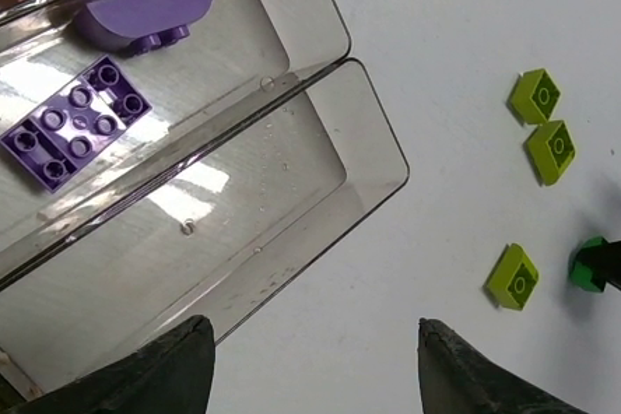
**If the gripper traveled in a straight line from the camera to each object, which trip would be longer, the green brick at (514,280) or the purple brick at (56,140)?**
The green brick

**Would shoving the purple brick at (56,140) leftward bring it closer to the middle of the picture?**
No

**In a mirrored, selfie-style preview of this shot, which way from the purple brick at (56,140) is the green brick at (514,280): left or right?**
Left

**Coming at the green brick at (514,280) from the side opposite the gripper: is that from the right or left in the image?**
Right

**Suppose a person claims the purple brick at (56,140) is closer to the lens than the green brick at (514,280). Is that person right or wrong?**
Right

